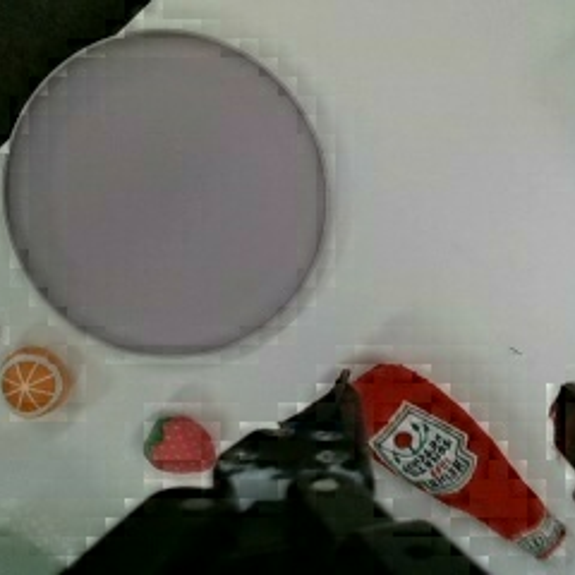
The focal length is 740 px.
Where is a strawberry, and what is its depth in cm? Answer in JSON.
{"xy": [178, 442], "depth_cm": 57.5}
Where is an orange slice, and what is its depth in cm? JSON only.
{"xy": [32, 382], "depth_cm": 57.0}
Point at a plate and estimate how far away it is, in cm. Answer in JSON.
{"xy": [164, 190], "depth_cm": 53.8}
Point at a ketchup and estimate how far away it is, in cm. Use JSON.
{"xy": [451, 468], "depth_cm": 56.5}
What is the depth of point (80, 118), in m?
0.517
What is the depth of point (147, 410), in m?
0.581
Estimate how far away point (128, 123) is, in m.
0.524
